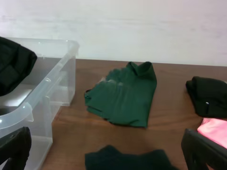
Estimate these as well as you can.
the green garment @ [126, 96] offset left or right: 4 centimeters to the right.
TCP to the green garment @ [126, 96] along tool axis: 22 centimeters.
